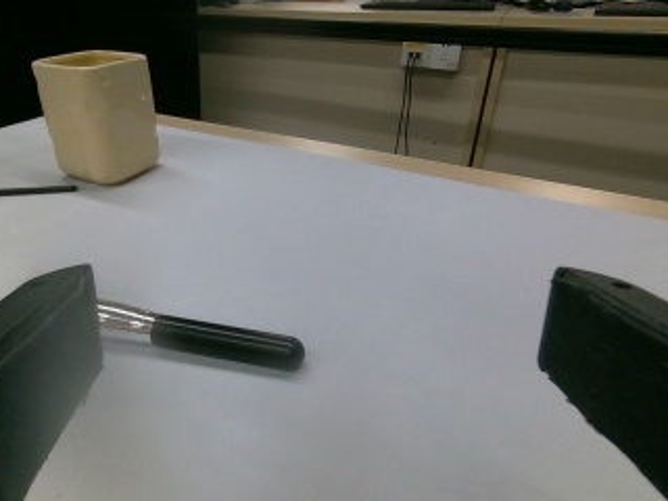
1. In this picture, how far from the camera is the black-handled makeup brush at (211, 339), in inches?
That's 9.2 in.
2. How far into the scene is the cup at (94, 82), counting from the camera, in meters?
Looks like 0.381 m.
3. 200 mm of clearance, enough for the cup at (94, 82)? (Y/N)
Y
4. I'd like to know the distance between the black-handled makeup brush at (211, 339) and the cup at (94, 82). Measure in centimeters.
My estimate is 26.7 cm.
